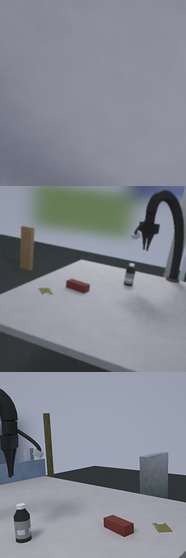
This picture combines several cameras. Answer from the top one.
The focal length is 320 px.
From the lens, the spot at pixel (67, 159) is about 425 millimeters away.
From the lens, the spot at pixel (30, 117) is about 391 millimeters away.
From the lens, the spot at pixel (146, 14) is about 300 millimeters away.
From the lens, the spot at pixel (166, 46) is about 316 millimeters away.
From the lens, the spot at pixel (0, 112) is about 391 millimeters away.
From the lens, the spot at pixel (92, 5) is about 302 millimeters away.
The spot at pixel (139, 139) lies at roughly 393 millimeters from the camera.
